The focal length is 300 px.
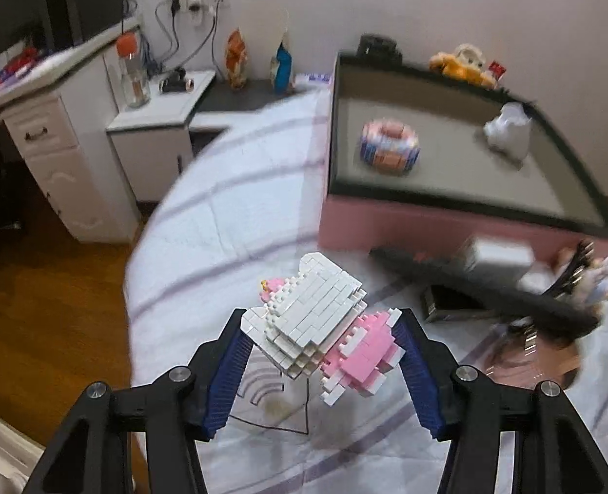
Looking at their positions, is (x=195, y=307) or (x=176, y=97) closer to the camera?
(x=195, y=307)

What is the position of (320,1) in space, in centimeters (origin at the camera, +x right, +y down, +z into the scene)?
(4.5, -85.5, 79.2)

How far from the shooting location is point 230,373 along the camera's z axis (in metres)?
0.089

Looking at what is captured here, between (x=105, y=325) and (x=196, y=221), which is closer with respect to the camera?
(x=196, y=221)

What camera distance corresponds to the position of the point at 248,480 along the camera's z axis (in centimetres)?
11.5

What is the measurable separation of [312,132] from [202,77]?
94.6 centimetres

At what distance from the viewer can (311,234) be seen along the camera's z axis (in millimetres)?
206

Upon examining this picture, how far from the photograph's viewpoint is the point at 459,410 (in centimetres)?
6.0

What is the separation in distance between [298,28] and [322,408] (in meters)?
1.145

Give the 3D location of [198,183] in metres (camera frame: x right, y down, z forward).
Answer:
(-0.087, -0.051, 0.231)

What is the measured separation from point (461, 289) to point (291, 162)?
0.171m

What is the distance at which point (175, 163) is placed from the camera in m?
0.924

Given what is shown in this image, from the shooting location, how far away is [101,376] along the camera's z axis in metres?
0.754

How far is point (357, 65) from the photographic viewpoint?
0.987ft

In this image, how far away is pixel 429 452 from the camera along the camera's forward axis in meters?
0.124

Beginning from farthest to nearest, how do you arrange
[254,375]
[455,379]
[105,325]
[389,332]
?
[105,325] > [254,375] > [389,332] > [455,379]

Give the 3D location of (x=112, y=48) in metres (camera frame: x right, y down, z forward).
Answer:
(-0.636, -0.632, 0.666)

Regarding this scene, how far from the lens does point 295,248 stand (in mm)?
198

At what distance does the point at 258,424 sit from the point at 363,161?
21.5 centimetres

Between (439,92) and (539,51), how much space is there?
46.18 inches

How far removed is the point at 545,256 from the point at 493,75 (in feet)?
3.780

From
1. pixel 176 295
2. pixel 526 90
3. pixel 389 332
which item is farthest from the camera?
pixel 526 90

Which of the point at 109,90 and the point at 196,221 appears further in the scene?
the point at 109,90
